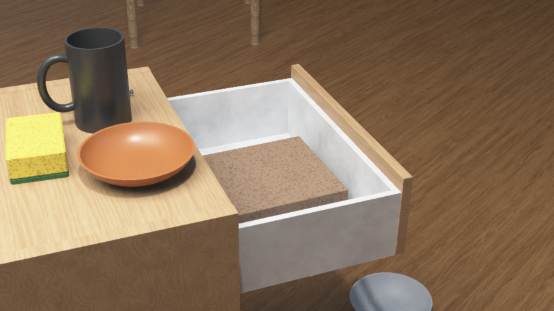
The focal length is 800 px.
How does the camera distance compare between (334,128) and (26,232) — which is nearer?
(26,232)

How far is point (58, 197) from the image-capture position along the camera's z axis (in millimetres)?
826

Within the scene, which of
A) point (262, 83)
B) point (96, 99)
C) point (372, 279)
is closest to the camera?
point (96, 99)

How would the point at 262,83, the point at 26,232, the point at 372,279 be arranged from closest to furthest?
the point at 26,232 → the point at 262,83 → the point at 372,279

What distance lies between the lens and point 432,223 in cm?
170.2

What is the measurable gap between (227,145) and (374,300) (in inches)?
19.32

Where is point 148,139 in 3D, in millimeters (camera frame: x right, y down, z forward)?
(-146, -19, 908)

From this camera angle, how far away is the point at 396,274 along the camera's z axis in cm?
149.7

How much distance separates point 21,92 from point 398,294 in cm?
79.6

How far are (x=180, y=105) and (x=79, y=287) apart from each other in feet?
1.306

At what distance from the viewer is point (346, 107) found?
2.167 meters

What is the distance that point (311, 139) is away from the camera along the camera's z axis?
111.7 centimetres

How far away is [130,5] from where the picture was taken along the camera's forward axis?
242.7 cm

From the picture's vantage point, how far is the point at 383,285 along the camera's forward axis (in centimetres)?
149.7

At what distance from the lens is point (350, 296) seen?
144.1cm

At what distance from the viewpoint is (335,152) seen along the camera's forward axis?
1047mm

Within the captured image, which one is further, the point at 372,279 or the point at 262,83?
the point at 372,279

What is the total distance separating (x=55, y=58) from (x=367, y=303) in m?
0.801

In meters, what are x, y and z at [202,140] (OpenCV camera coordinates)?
(-0.108, -0.021, 1.156)

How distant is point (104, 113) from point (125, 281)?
227 millimetres

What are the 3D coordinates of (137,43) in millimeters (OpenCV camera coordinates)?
(-435, -350, 2498)

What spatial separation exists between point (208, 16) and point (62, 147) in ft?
6.419
